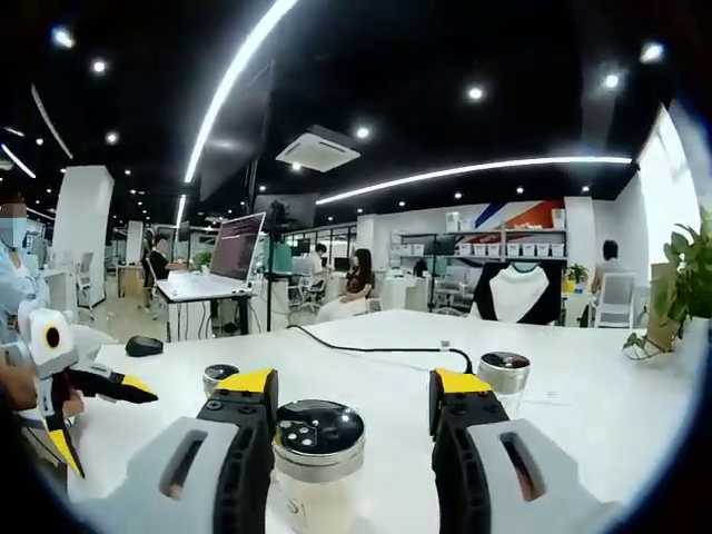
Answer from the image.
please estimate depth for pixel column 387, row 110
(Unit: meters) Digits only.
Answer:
2.44
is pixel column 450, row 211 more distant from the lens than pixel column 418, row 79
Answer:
yes
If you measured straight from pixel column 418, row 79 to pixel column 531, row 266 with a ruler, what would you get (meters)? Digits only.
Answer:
2.19
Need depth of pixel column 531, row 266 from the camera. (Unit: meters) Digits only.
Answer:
0.83
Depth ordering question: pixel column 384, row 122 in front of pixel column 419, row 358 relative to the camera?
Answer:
no
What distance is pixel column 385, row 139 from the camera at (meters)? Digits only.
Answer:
3.13
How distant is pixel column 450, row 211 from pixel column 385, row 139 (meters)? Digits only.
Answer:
2.74
